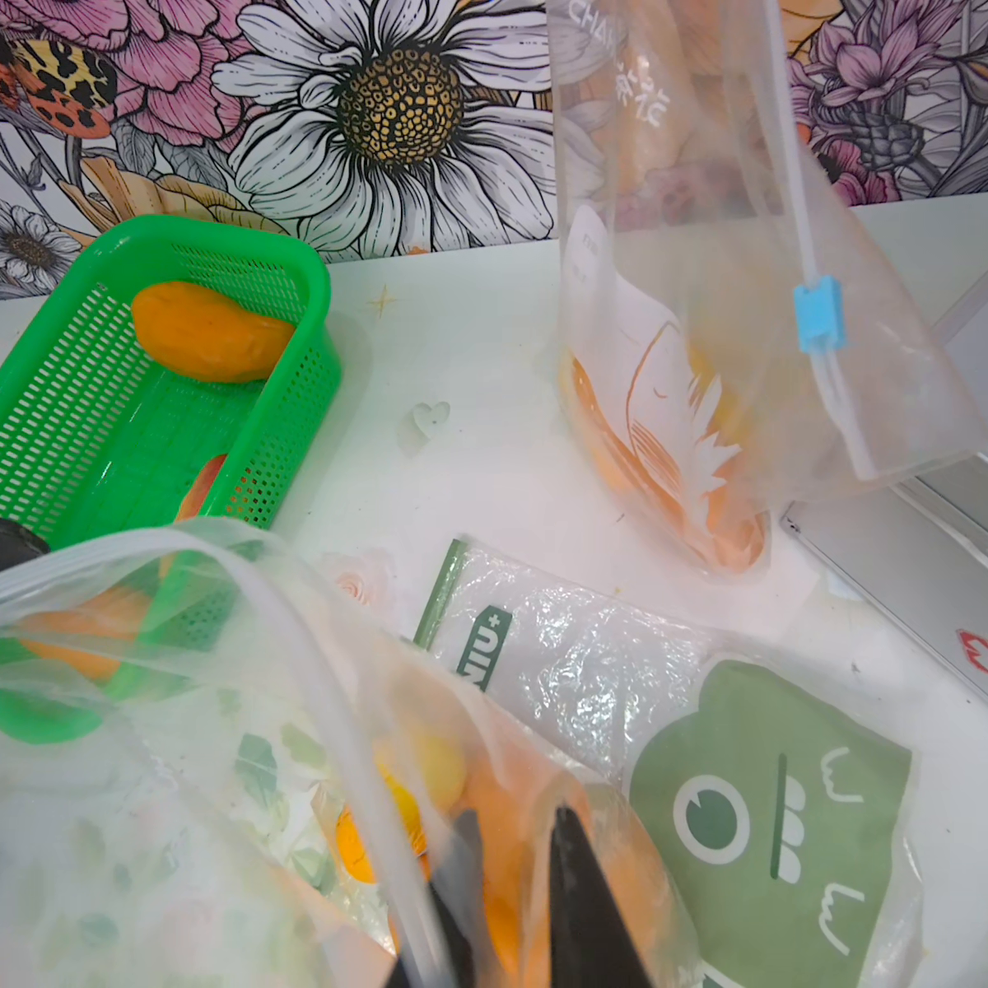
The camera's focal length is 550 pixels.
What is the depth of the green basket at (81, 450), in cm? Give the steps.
Actual span ≈ 25.2 cm
Edge pixels: (30, 325), (299, 466)
Span in the image = √((299 − 30)² + (466 − 325)²) = 304 px
Distance from the camera = focal length × actual span ÷ span in the image = 550 × 25.2 ÷ 304 = 45.6 cm
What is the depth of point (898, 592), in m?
0.325
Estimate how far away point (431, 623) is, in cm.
40.9
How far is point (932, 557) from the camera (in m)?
0.281
